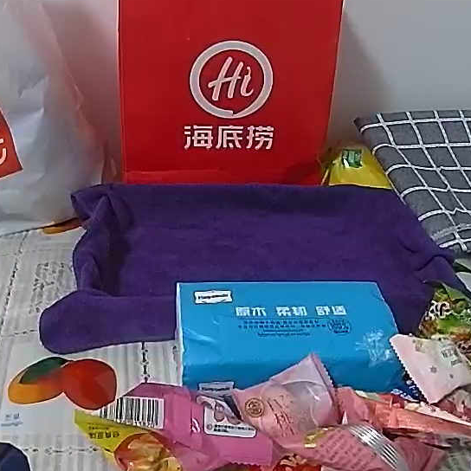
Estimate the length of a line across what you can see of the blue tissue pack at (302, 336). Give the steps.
True size: about 14.3 cm
Endpoints: (177, 336), (390, 336)
Size in the image = 390 - 177 = 213 px
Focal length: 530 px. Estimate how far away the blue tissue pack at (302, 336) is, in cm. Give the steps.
Depth = focal length * true size / size in the image = 530 * 14.3 / 213 = 35.6 cm
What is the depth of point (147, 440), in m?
0.279
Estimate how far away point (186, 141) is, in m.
0.546
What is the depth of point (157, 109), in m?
0.517
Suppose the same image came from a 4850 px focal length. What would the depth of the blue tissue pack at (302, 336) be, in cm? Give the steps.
Depth = focal length * true size / size in the image = 4850 * 14.3 / 213 = 325.6 cm
